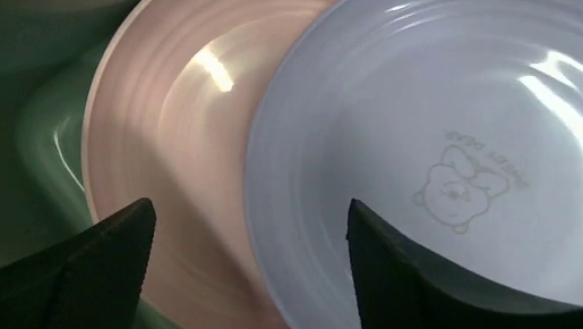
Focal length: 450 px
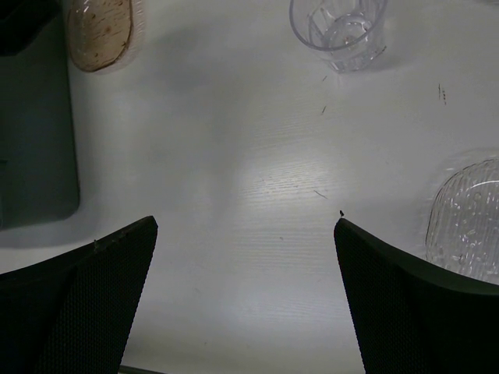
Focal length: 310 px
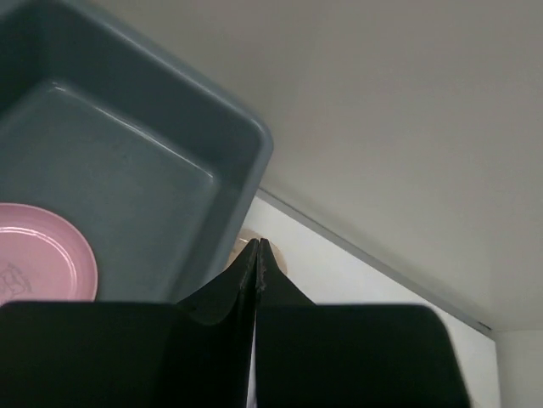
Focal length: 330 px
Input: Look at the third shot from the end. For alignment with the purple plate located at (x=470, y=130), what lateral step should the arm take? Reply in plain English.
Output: Just about 9.9 cm to the right.
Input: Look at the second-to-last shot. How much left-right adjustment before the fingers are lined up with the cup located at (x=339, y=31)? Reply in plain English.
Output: About 9.8 cm to the right.
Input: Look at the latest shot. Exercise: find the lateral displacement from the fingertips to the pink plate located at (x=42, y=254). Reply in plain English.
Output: Close to 28.3 cm to the left.
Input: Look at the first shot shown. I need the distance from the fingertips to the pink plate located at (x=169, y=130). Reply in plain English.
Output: I'd put it at 8.0 cm.
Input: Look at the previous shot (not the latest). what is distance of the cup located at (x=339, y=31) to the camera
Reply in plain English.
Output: Close to 34.3 cm.
